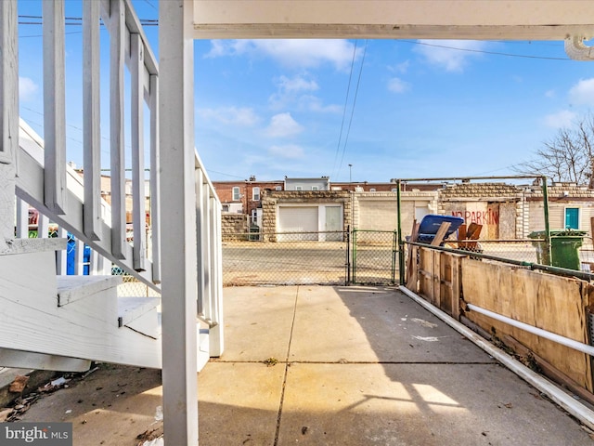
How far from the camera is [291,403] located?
1.86 m

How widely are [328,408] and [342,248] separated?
1106 centimetres

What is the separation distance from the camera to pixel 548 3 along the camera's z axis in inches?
62.2

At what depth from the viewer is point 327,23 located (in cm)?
170

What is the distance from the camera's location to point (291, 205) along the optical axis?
1736 centimetres

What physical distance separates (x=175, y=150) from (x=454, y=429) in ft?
6.85

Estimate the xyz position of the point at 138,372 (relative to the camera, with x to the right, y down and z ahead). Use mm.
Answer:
(-1297, 1221, 2299)

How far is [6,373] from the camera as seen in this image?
1.91 metres

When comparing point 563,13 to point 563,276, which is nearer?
point 563,13

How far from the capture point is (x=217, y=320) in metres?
2.52

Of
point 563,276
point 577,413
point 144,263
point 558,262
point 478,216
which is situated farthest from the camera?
point 478,216

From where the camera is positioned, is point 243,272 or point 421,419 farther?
point 243,272

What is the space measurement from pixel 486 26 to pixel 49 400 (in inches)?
149

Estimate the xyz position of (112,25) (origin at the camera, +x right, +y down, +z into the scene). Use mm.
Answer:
(-721, -771, 1097)

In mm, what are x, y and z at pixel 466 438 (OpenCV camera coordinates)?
(935, 1186, 1548)

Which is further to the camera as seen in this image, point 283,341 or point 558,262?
point 558,262

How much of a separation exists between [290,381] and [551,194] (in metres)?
18.7

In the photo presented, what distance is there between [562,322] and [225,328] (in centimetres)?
299

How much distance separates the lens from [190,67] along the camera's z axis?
4.04 ft

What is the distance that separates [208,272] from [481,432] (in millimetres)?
2067

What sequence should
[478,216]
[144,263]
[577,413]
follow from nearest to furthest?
[144,263]
[577,413]
[478,216]

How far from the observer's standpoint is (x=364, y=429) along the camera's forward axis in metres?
1.63

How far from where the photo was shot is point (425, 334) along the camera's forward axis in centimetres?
299
